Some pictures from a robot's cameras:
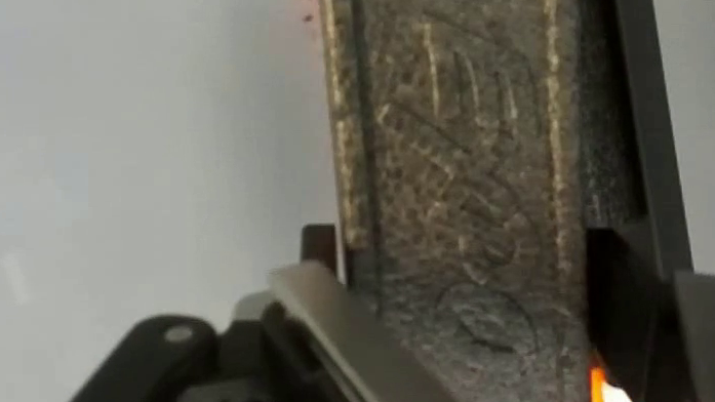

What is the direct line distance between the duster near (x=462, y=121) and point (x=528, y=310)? 41 millimeters
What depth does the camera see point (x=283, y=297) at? 124 millimeters
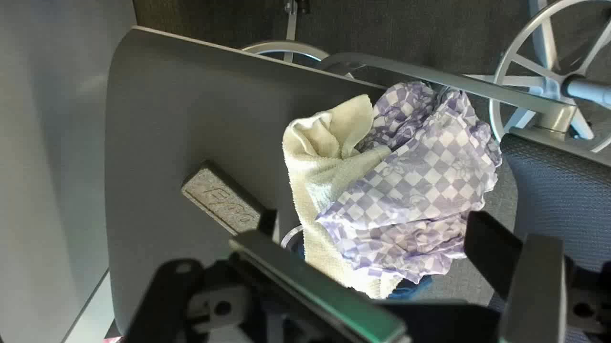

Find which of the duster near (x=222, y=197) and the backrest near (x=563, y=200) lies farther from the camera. the duster
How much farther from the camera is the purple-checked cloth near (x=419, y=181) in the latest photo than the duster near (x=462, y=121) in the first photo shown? 226 millimeters
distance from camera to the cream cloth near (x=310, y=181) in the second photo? 438 millimeters
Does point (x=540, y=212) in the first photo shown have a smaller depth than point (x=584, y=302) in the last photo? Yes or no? no
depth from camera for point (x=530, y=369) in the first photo 161 millimeters
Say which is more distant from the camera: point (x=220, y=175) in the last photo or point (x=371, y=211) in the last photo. point (x=220, y=175) in the last photo
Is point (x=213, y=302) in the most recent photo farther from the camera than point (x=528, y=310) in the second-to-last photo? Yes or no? no
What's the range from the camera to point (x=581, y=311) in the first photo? 158 millimeters
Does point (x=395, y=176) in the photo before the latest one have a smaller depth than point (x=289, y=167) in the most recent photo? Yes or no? yes
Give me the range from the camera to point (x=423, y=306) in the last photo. 93 millimeters
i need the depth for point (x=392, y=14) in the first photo 147 millimeters
